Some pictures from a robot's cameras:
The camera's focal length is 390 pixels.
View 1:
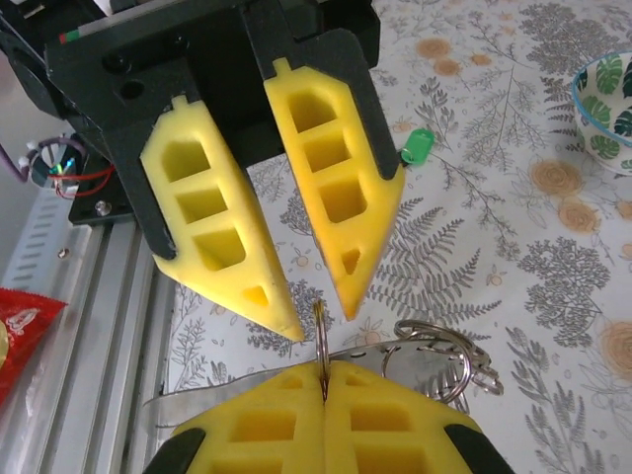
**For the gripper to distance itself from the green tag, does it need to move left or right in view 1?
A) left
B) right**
A)

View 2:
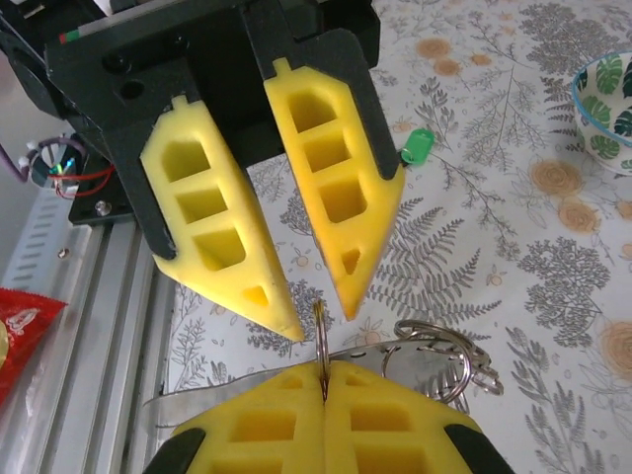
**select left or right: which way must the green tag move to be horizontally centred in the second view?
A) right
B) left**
B)

